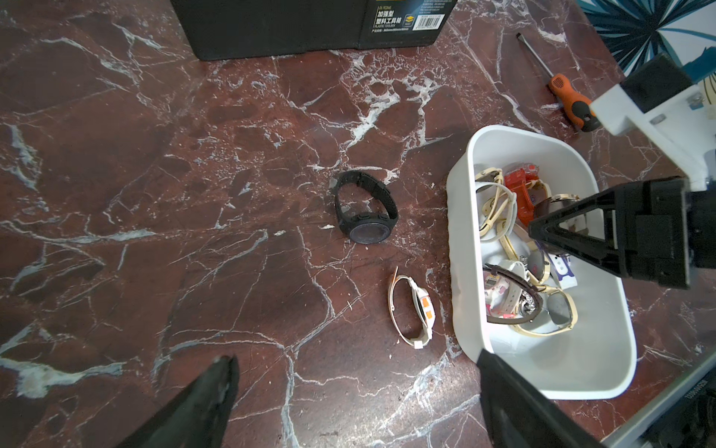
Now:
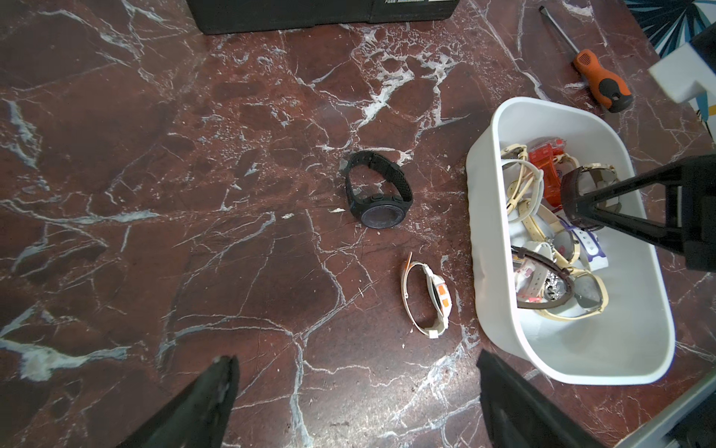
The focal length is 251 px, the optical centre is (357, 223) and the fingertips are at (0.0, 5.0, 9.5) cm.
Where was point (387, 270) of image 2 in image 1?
[374, 284]
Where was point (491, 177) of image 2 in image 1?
[466, 198]
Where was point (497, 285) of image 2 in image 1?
[470, 301]
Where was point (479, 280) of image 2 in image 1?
[456, 296]
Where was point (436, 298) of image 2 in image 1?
[420, 310]
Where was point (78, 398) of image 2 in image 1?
[74, 414]
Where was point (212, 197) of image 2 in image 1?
[206, 215]
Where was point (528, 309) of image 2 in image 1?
[503, 324]
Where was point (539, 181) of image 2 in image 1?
[513, 203]
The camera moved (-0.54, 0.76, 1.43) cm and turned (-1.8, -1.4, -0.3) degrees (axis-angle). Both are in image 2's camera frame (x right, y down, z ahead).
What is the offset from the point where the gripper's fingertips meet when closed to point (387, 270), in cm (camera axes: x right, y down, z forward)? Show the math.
In image 1: (374, 284)
Lens distortion: small
With the camera's turn undone = (374, 284) rotated by (1.8, 1.4, 0.3) degrees = (380, 276)
Disparity in x = 380 - 387 = -7 px, too small to triangulate
Depth by eye ≈ 25.0 cm
Right of the camera ≈ 3.0 cm
Down from the camera ≈ 4.5 cm
Offset = (right, down, depth) - fingertips = (3.0, 4.5, 25.0) - (0.0, 5.0, 9.5) = (3.0, -0.5, 15.5) cm
Between the fingers? no
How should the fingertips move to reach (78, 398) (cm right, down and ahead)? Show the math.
In image 1: (74, 414)
Lens distortion: small, but non-square pixels can throw off triangulation
Depth by eye ≈ 18.1 cm
Right of the camera ≈ -20.2 cm
Down from the camera ≈ 11.9 cm
Offset = (right, down, depth) - fingertips = (-20.2, 11.9, 18.1) - (0.0, 5.0, 9.5) = (-20.2, 6.9, 8.6) cm
Between the fingers? no
